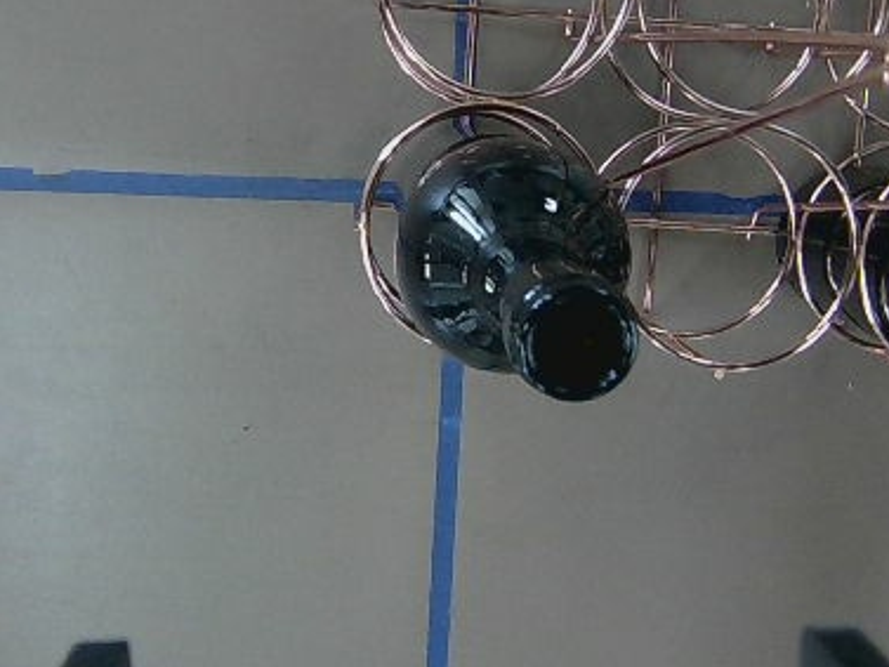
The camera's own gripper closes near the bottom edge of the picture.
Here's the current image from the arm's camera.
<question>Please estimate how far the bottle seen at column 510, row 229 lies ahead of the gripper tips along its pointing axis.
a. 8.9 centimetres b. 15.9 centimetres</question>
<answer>b.</answer>
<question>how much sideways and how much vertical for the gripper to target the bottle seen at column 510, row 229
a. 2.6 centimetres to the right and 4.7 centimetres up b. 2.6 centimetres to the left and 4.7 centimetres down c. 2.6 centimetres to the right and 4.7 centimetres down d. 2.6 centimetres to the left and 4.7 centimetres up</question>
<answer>a.</answer>
